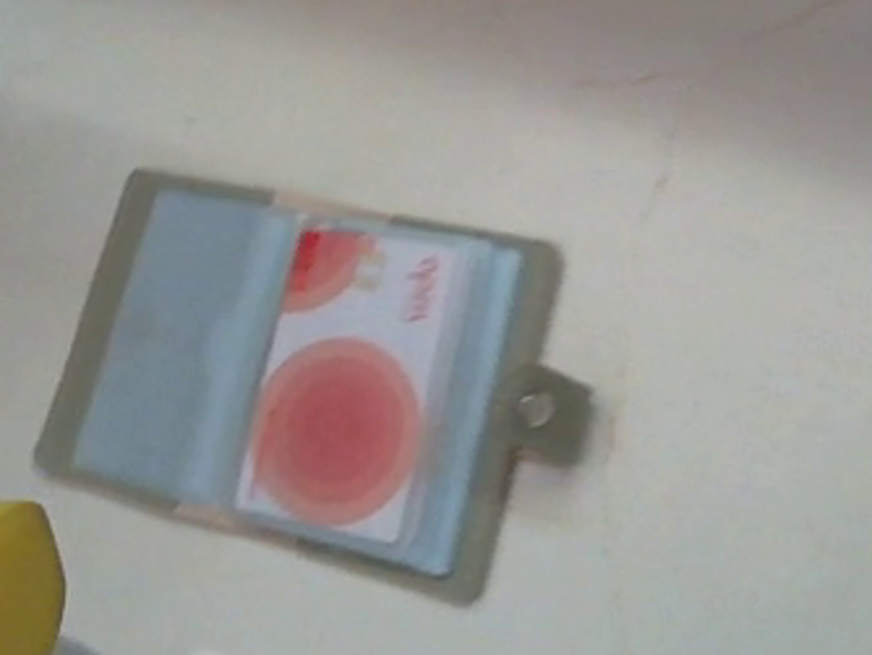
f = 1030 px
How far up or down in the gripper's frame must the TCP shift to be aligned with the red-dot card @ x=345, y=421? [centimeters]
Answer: 12.2 cm down.
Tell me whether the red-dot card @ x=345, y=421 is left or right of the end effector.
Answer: Left.
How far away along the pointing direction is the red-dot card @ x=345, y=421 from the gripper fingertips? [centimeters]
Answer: 16.7 cm.
